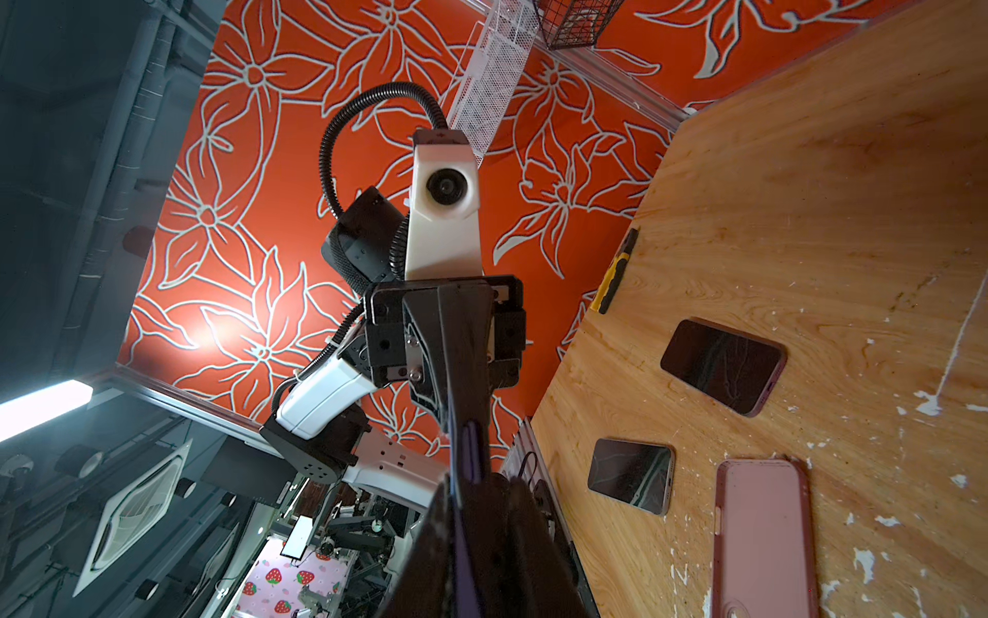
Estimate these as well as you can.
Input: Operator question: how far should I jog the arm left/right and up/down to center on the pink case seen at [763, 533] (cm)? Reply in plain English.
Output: That's 23.4 centimeters right and 20.3 centimeters down.
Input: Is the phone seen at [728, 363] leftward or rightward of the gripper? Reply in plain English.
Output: The phone seen at [728, 363]? right.
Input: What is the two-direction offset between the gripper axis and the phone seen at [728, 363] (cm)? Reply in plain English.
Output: It's 27.0 centimeters right and 14.0 centimeters down.
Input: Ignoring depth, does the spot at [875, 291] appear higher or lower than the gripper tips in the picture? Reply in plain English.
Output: In the picture, the spot at [875, 291] appears higher than the gripper tips.
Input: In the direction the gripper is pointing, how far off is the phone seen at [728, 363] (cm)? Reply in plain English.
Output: About 24.0 centimeters along the axis.
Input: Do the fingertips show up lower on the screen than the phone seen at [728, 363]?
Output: Yes.
